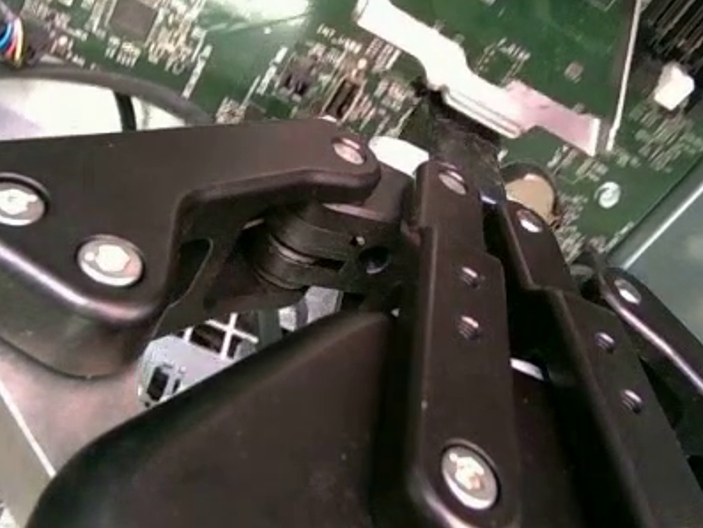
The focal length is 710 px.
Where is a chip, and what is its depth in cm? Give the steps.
Position in the image: (131, 22)
Edge pixels: (111, 9), (153, 29)
Size in the image = √((153 − 111)² + (29 − 9)²) = 47 px
Real size ≈ 1.2 cm
Distance from the camera = focal length × real size / size in the image = 710 × 1.2 / 47 = 18.1 cm
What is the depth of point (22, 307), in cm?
6.6
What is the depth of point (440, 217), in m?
0.109
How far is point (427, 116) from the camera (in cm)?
15.8
